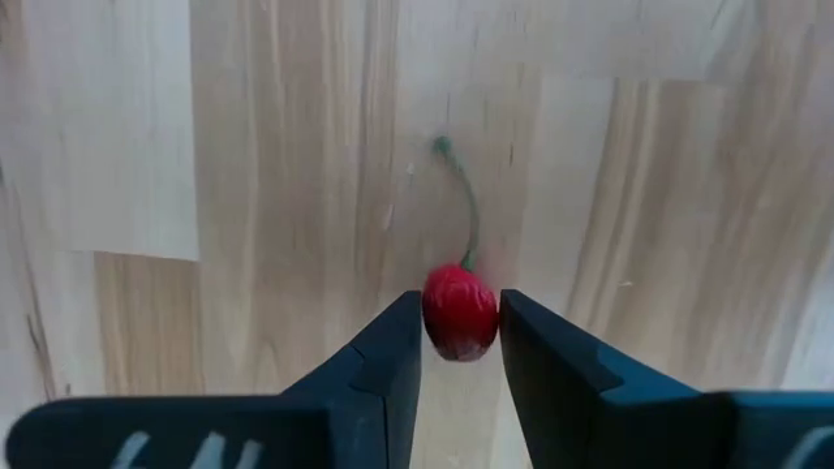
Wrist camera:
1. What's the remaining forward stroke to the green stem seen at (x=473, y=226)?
about 1.5 centimeters
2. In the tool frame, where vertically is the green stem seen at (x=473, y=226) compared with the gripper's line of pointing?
1.7 centimeters up
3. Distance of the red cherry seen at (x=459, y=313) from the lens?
about 10.2 centimeters
